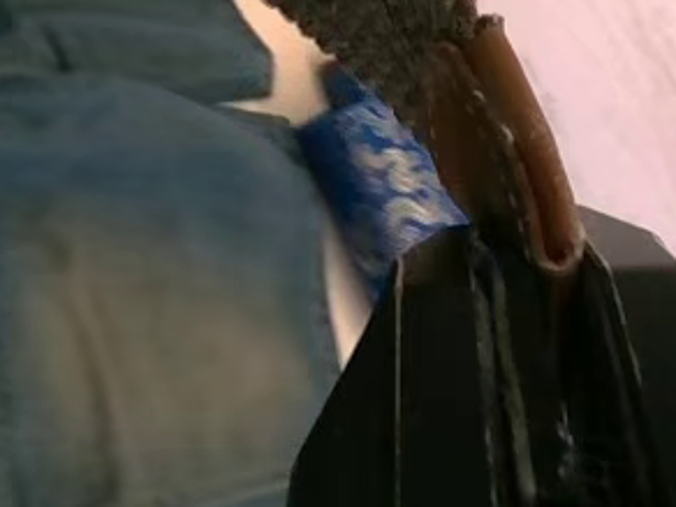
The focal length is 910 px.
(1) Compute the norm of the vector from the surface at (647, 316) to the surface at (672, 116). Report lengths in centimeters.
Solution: 58.6
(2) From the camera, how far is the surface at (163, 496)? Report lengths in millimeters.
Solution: 350
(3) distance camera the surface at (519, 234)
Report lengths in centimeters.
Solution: 7.7
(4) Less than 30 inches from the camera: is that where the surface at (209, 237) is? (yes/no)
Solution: Yes.
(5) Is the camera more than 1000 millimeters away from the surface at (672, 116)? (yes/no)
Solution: No.
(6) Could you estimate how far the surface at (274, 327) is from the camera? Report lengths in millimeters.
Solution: 437
